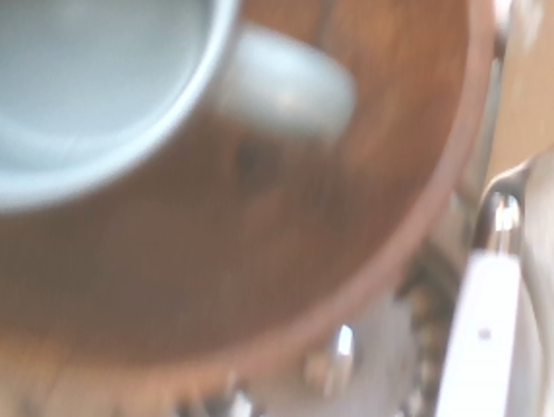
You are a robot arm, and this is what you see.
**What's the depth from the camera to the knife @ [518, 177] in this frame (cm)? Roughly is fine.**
30 centimetres.

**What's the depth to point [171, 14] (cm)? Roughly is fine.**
29 centimetres.

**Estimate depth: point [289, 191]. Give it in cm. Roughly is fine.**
Its depth is about 30 centimetres.

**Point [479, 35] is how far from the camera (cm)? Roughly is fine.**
I'd say 26 centimetres.

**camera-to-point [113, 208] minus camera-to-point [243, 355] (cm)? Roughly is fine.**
About 4 centimetres.

